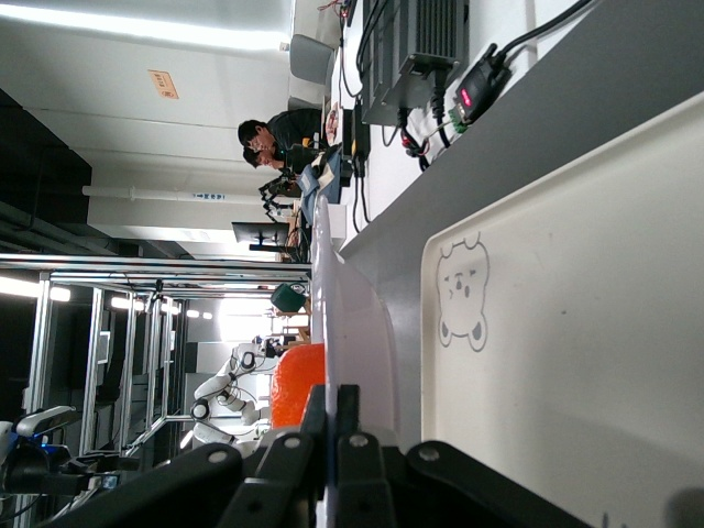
the plate near (x=353, y=320) depth (from camera): 0.188 m
camera-to-orange near (x=299, y=378) distance: 0.195 m
more remote of the spot at pixel (x=684, y=51) and the spot at pixel (x=256, y=51): the spot at pixel (x=256, y=51)
camera range to the spot at pixel (x=563, y=155): 0.259 m
lens-to-spot at pixel (x=685, y=20) distance: 0.184 m
more distant: the spot at pixel (x=649, y=259) or the spot at pixel (x=428, y=461): the spot at pixel (x=649, y=259)
the spot at pixel (x=314, y=204) depth estimate: 1.312 m
